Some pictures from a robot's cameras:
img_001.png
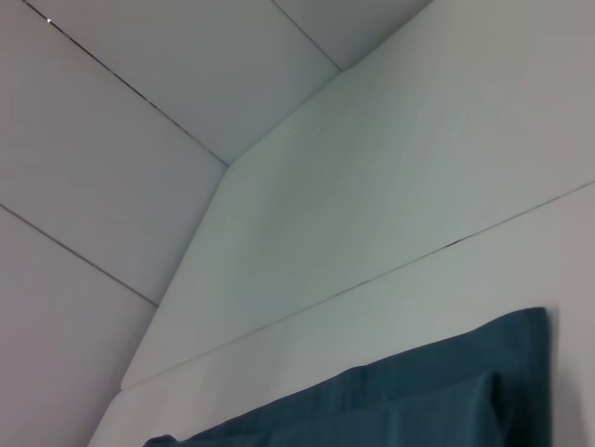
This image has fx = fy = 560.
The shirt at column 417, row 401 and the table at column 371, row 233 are 0.248 metres apart.
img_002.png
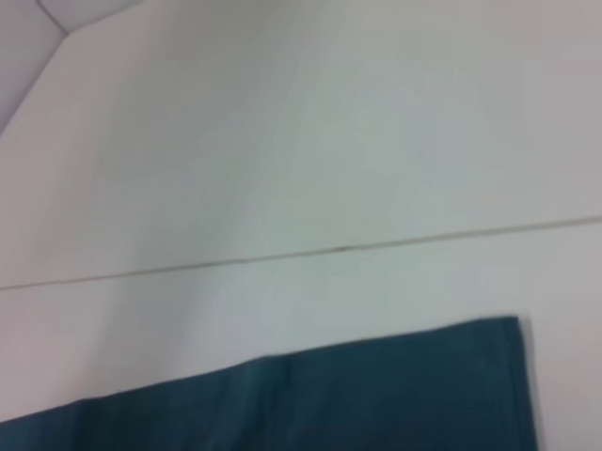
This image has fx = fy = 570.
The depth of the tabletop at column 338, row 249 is 0.462 metres.
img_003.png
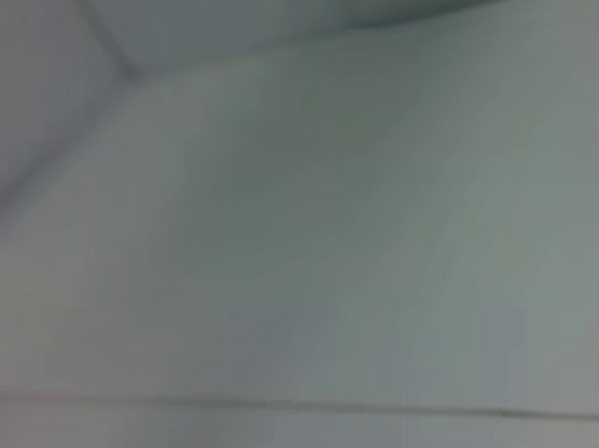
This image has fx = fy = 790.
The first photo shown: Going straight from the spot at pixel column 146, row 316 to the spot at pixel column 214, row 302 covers 0.305 metres.
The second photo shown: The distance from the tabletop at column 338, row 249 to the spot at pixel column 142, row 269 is 0.221 metres.
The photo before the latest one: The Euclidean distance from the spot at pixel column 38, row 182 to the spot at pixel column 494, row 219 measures 0.649 metres.
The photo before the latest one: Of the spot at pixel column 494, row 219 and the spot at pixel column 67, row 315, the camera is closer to the spot at pixel column 494, row 219.
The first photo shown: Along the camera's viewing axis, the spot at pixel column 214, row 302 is 0.875 metres out.
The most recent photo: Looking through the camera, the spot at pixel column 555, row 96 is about 0.654 metres away.
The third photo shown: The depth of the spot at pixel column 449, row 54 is 0.790 metres.
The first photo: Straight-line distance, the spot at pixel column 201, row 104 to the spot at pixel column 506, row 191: 0.869 metres.
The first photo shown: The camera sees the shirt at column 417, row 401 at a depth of 0.402 metres.
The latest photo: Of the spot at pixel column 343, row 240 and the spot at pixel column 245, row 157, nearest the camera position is the spot at pixel column 343, row 240.
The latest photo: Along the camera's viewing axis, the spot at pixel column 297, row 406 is 0.499 metres out.
